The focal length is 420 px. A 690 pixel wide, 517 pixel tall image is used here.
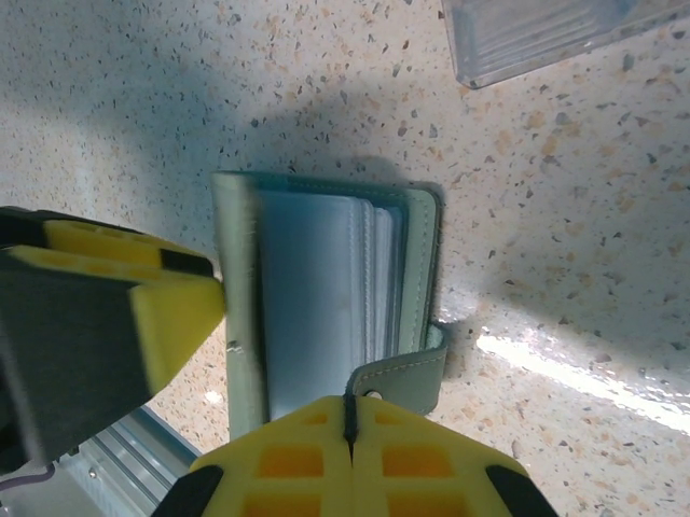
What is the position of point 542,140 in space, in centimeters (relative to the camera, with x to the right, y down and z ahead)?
(4.8, -3.0, 10.2)

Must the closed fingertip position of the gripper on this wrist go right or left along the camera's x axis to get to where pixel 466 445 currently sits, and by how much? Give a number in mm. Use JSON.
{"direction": "right", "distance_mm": 18}

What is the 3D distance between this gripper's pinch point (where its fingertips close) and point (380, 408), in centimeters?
1.3

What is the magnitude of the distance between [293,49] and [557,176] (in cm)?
9.3

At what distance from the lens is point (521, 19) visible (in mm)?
98

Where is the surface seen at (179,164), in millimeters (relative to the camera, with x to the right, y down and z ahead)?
(-76, -45, 193)

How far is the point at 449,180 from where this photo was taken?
119 mm

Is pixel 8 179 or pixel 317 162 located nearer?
pixel 317 162

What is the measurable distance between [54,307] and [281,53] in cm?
10.5

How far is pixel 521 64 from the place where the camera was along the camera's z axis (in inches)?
3.96

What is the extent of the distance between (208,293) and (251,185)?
4.0 centimetres

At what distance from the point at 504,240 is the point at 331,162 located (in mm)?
62

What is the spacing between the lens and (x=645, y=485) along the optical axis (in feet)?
0.349

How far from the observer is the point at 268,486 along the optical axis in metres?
0.058

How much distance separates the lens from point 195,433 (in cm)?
24.4

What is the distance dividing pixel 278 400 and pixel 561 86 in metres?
0.137

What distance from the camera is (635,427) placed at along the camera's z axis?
0.343ft

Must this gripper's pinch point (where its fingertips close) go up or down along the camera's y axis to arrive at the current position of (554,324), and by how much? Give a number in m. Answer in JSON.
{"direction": "up", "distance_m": 0.018}

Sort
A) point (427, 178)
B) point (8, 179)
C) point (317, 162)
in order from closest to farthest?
point (427, 178) → point (317, 162) → point (8, 179)

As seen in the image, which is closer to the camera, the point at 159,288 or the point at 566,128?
the point at 566,128

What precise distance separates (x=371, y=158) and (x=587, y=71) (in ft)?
0.200

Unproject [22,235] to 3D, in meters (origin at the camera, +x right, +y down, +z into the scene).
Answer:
(-0.115, -0.010, 0.148)

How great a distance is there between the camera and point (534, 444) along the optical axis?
0.122 meters

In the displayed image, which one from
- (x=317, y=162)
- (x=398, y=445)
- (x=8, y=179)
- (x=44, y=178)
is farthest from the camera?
(x=8, y=179)

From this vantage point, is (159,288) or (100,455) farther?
(100,455)

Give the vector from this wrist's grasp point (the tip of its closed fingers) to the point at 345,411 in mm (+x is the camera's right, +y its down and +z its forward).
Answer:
(-2, -6, -12)

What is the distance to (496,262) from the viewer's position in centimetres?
11.6
